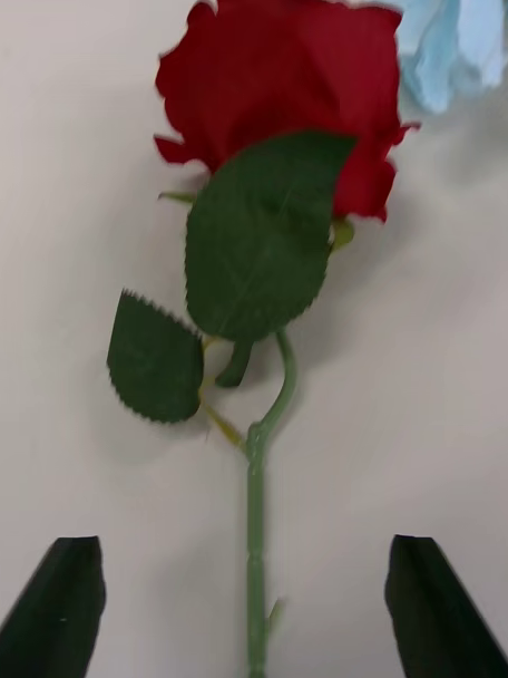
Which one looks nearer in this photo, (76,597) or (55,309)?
(76,597)

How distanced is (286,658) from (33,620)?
101 millimetres

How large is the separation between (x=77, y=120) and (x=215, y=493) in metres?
0.157

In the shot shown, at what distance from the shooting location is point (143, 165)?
175 mm

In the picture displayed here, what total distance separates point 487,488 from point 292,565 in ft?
0.267

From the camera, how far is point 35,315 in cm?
15.8

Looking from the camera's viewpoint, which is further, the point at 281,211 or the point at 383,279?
the point at 383,279

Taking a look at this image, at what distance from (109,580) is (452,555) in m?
0.123

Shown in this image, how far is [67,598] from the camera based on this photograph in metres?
0.089

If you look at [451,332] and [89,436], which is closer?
[89,436]

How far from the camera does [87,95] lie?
178 mm

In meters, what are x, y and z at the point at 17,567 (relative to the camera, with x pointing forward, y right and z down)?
(0.141, -0.077, 0.074)

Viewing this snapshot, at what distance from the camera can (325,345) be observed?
172 mm

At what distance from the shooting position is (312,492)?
0.160 meters

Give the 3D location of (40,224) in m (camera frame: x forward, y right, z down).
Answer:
(0.164, -0.082, -0.044)

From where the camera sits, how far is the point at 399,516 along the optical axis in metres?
0.163

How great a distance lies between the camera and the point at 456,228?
0.191m

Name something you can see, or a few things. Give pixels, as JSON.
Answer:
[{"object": "red flower", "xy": [285, 77]}]
